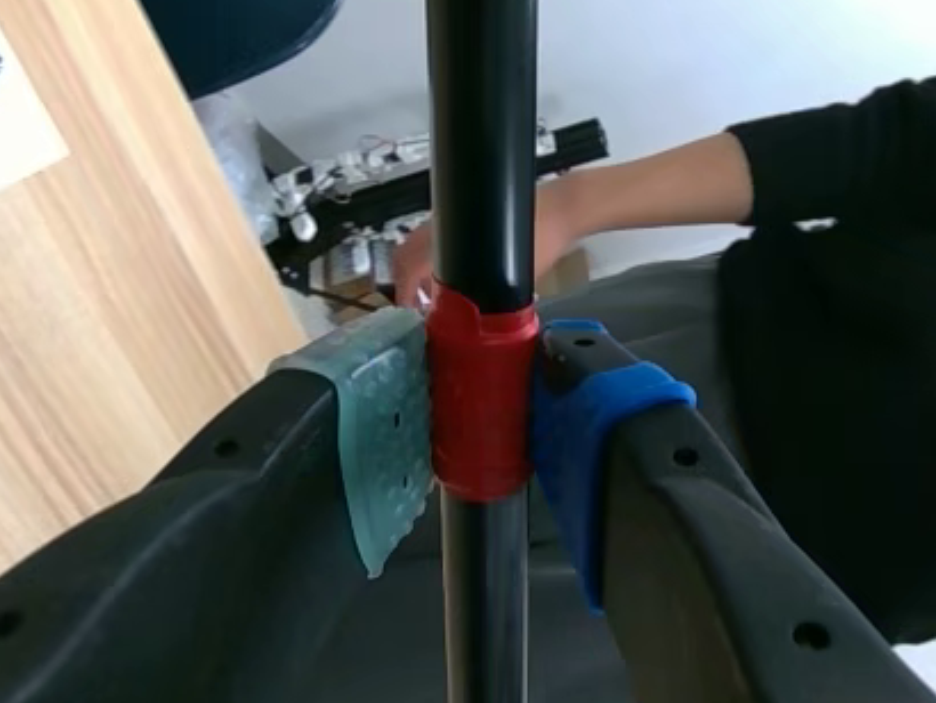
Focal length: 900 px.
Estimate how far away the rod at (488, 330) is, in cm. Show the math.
True size ≈ 1.4 cm
Edges: (428, 330), (537, 330)
Size in the image = 537 − 428 = 109 px
Distance = focal length × true size ÷ size in the image = 900 × 1.4 ÷ 109 = 11.6 cm
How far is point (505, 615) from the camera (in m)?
0.13
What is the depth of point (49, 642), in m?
0.06
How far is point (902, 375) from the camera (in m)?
0.57
